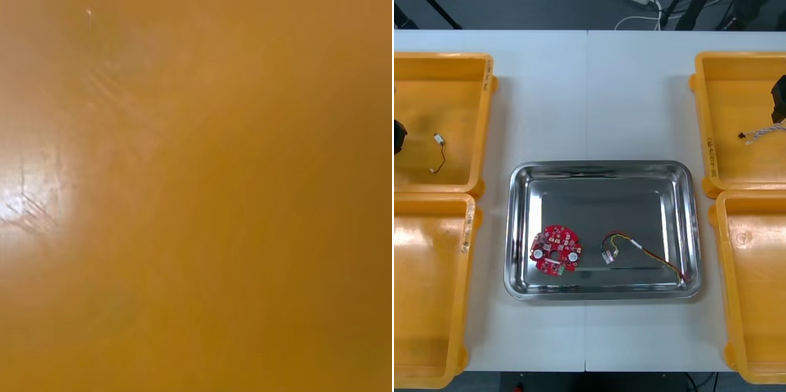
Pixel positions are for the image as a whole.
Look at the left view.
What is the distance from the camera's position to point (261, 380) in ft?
0.308

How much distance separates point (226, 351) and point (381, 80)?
0.166 ft

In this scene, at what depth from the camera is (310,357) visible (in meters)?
0.094

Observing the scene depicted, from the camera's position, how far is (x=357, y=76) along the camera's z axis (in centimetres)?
9.1

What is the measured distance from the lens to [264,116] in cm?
9.1

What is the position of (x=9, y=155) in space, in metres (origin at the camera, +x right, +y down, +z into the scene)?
(-0.031, -0.007, 0.089)

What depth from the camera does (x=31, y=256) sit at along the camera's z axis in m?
0.091

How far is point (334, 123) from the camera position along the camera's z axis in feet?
0.299

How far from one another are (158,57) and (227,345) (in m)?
0.050

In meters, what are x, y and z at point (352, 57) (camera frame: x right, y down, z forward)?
(0.024, -0.021, 0.090)

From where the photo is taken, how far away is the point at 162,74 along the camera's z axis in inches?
3.52

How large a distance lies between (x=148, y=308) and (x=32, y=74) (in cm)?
4.4

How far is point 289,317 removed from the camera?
0.093 metres

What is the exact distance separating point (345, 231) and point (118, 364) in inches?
1.77

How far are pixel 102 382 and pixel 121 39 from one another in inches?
2.31

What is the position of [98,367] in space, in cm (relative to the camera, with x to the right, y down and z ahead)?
(-1.7, 3.1, 9.3)

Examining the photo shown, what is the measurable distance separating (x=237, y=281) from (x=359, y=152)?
0.029 m

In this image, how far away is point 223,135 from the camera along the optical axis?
91 mm
